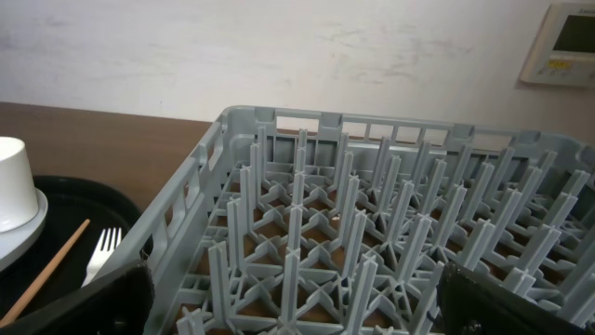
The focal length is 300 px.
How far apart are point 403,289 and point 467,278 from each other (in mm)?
219

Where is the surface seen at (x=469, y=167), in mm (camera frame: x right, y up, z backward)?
(252, -1, -433)

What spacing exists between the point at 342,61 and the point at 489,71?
26.7cm

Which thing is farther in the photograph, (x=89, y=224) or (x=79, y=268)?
(x=89, y=224)

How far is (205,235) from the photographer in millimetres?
319

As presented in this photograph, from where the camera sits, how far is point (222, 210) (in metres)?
0.361

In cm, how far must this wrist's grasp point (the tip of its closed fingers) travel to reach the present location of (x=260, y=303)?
18.7

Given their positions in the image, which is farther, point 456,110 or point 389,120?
point 456,110

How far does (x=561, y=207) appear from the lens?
0.337m

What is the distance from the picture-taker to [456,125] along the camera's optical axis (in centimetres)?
41.7

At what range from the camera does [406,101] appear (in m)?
0.584

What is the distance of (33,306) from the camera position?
25.4cm

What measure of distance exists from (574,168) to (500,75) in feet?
0.750

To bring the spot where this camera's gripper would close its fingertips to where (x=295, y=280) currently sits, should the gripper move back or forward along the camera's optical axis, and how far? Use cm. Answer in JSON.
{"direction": "forward", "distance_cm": 13.4}

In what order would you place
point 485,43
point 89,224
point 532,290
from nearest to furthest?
1. point 532,290
2. point 89,224
3. point 485,43

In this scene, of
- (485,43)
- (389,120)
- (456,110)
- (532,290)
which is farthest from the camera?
(456,110)

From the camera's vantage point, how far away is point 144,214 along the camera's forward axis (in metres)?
0.218

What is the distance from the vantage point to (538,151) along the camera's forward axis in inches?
16.58

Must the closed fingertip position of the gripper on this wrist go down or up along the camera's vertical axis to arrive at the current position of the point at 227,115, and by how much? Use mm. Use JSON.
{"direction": "up", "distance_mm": 102}

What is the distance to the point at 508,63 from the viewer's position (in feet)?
1.755

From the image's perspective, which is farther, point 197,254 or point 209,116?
point 209,116

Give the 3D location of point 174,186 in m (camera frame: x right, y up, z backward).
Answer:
(-0.101, -0.017, -0.254)

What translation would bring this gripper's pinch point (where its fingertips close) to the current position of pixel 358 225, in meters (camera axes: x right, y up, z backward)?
(0.057, -0.018, -0.174)

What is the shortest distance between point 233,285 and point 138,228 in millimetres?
104

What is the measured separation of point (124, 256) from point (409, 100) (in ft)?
1.795

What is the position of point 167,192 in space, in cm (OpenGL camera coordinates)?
(-10.4, -2.1, -24.5)

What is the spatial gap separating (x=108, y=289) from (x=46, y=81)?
770mm
